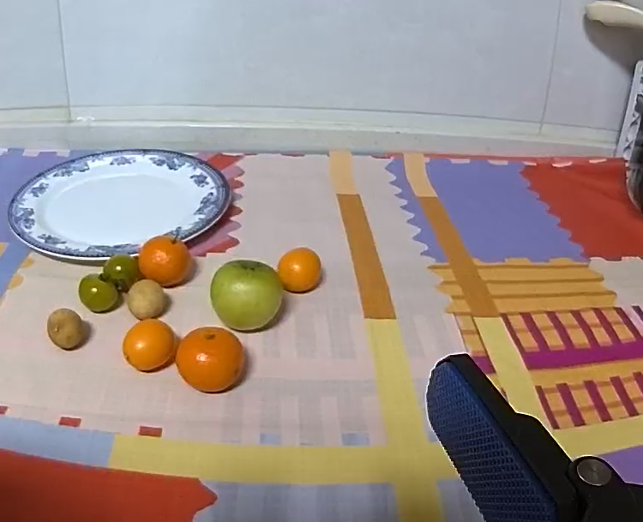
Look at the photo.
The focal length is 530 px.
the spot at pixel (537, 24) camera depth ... 547 millimeters.
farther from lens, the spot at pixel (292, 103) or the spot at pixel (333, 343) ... The spot at pixel (292, 103).
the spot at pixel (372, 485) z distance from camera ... 273 millimeters.
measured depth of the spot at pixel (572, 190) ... 593 millimeters.
